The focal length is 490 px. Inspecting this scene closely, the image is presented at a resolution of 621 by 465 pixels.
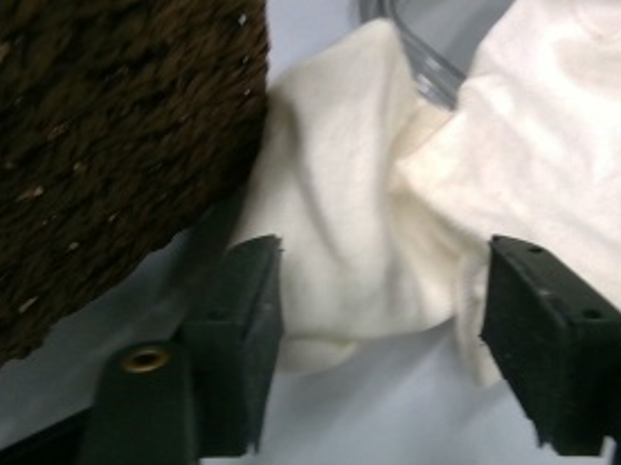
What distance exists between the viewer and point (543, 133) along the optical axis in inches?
5.76

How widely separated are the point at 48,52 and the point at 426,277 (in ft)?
0.271

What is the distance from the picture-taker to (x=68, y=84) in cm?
8.0

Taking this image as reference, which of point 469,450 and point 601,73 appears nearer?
point 469,450

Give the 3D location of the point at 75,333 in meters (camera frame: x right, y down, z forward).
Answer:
(-0.063, 0.027, 0.133)

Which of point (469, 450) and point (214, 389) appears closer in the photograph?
point (214, 389)

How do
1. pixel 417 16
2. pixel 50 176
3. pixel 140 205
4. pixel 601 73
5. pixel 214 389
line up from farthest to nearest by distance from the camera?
pixel 417 16, pixel 601 73, pixel 140 205, pixel 50 176, pixel 214 389

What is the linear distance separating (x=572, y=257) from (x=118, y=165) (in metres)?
0.109

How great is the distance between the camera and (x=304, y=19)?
0.186 m

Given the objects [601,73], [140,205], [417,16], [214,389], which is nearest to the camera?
[214,389]

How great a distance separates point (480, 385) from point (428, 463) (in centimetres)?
2.6

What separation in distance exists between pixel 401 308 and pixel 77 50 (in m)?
0.074

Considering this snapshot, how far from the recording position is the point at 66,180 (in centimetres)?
9.7

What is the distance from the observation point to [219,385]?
0.230ft

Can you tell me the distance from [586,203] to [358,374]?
0.268 feet

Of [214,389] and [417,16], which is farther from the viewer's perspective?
[417,16]

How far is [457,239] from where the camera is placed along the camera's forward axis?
112mm

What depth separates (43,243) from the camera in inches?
4.15

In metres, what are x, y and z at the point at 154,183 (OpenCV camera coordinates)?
(-0.037, -0.012, 0.119)

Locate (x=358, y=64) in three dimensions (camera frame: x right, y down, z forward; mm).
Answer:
(10, -35, 101)

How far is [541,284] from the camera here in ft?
0.252

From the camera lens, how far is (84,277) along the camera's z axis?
0.122 meters

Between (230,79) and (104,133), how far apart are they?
3.1 centimetres
